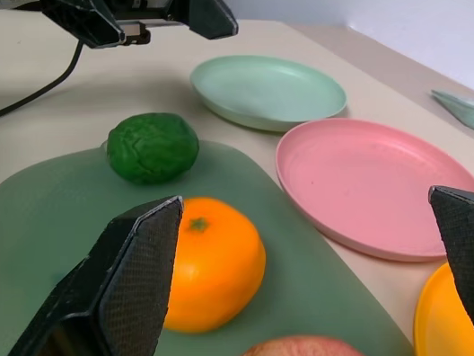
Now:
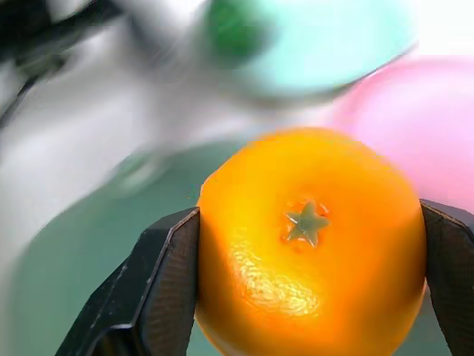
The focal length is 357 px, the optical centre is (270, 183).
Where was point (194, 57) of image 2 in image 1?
[190, 103]
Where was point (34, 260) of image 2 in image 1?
[20, 198]
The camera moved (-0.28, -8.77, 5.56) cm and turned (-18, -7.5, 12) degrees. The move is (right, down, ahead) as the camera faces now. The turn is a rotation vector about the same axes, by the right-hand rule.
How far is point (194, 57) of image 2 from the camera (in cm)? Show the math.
In image 1: (190, 103)
Lens distortion: small
Corrected for the turn = (190, 103) rotated by (18, 7.5, -12) degrees = (203, -7)
Shift in y = -7 - 57 = -64 px
Pixels from centre = -7 - 183 = -190 px
Depth = (focal length * move down - pixels from centre * move ahead) / shift = (357 * (-8.77) - (-190) * 5.56) / (-64) = (-3130.89 - (-1056.4)) / (-64) = -2074.49 / (-64) = 32.4 cm
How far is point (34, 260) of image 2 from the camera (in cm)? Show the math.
In image 1: (20, 198)
Lens distortion: small
Corrected for the turn = (20, 198) rotated by (18, 7.5, -12) degrees = (78, 132)
Shift in y = 132 - 260 = -128 px
Pixels from centre = 132 - 183 = -51 px
Depth = (focal length * move down - pixels from centre * move ahead) / shift = (357 * (-8.77) - (-51) * 5.56) / (-128) = (-3130.89 - (-283.56)) / (-128) = -2847.33 / (-128) = 22.2 cm
